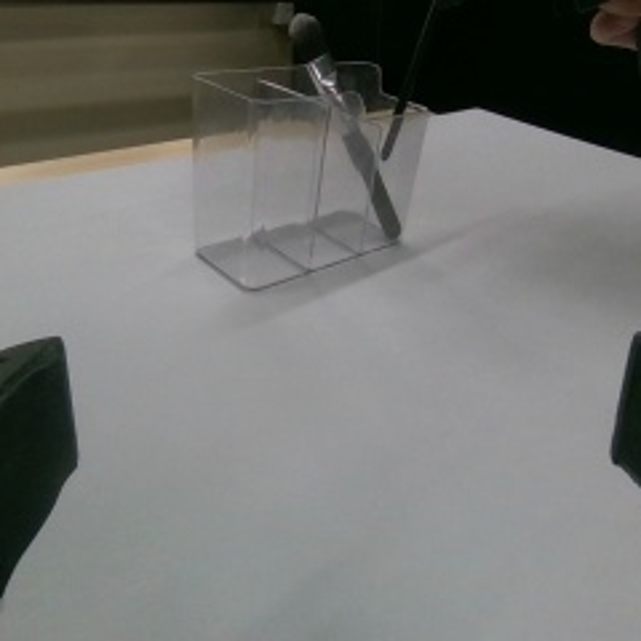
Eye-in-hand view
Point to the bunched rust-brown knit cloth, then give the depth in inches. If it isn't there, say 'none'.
none
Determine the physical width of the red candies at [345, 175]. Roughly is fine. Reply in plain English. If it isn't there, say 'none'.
none
